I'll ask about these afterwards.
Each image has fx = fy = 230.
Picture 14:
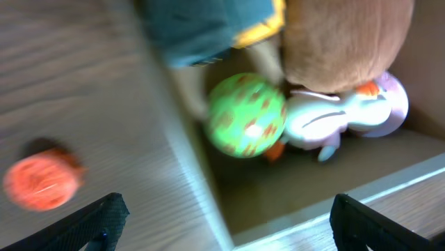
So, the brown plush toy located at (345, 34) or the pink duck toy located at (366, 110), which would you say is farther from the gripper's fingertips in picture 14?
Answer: The pink duck toy.
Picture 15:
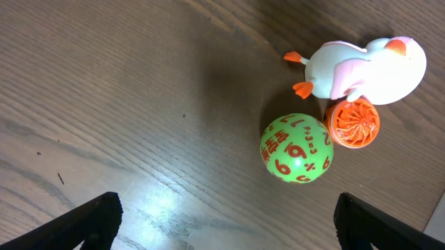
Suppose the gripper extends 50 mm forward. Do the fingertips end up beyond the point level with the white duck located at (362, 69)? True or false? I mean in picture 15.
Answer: False.
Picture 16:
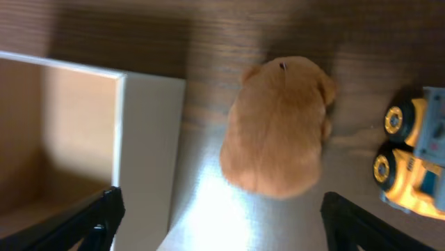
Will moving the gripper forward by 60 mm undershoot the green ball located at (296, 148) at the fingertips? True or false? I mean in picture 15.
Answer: True.
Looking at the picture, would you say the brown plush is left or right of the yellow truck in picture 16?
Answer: Left.
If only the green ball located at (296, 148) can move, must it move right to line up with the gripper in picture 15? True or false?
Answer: False.
